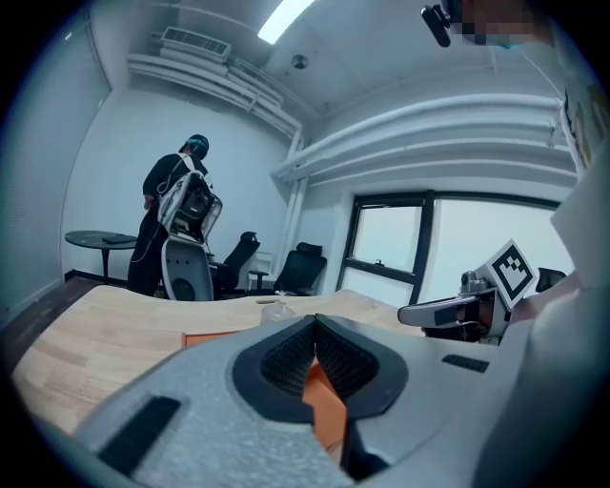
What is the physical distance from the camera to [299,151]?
6.799 ft

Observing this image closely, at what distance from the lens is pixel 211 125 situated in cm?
144.2

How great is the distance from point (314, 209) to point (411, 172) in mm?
1298

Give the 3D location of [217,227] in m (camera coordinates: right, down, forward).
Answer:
(-1.218, -0.231, 1.752)

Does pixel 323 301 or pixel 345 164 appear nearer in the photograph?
pixel 323 301

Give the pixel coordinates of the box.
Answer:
[217, 336]

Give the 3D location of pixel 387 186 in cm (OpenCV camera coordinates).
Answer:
(85.1, -62.7, 137.8)

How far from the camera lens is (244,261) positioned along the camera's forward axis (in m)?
1.65

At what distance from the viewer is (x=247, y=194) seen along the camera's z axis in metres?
1.97

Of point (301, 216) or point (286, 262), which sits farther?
point (301, 216)

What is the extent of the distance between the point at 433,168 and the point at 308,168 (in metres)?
1.40

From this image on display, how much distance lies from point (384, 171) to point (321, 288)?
149.5cm

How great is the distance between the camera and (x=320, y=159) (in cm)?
152.7

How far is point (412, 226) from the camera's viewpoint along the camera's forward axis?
1315 millimetres

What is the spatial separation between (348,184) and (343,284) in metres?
1.28

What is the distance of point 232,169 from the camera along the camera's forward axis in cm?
176.4

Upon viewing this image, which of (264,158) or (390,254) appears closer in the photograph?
(390,254)

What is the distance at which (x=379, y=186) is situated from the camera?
56.04 inches
